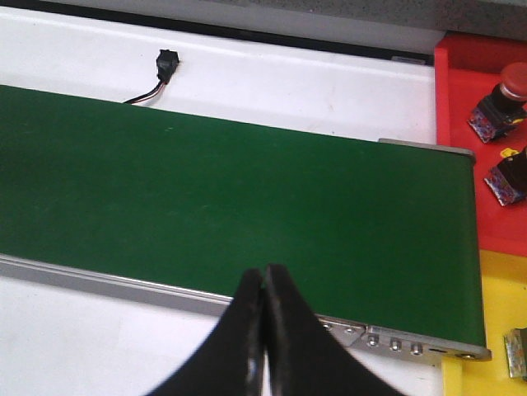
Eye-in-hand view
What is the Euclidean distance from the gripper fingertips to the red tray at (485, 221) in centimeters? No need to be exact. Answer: 33 centimeters
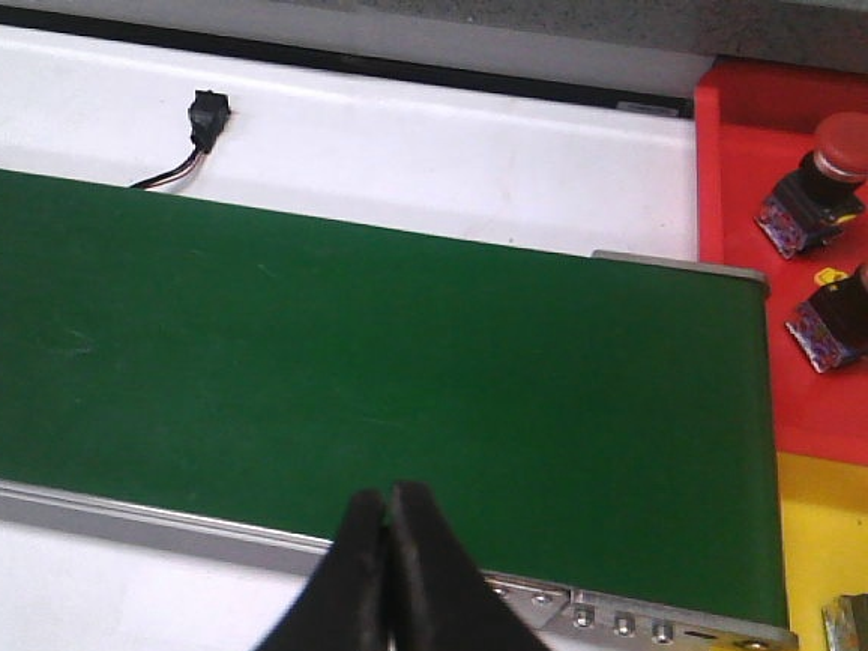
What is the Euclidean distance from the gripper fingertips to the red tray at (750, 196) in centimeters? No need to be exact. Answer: 41 centimeters
